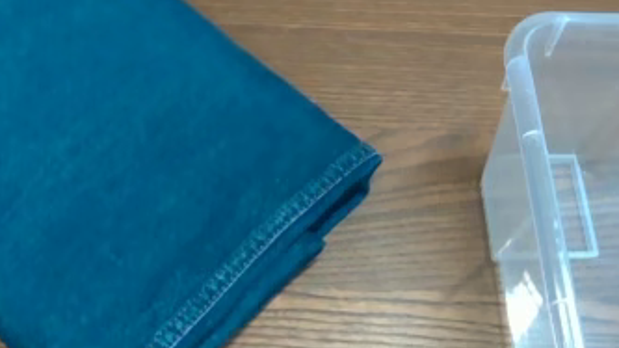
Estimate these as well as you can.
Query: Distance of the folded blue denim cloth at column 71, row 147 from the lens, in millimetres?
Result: 370 millimetres
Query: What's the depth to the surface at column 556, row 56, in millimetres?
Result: 322 millimetres
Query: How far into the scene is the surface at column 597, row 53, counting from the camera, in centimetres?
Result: 32.1 centimetres
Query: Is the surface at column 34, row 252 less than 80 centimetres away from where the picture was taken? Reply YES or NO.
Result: YES
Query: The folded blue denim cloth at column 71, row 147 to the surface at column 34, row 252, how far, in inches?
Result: 2.6 inches
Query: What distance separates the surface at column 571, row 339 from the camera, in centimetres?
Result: 22.8 centimetres
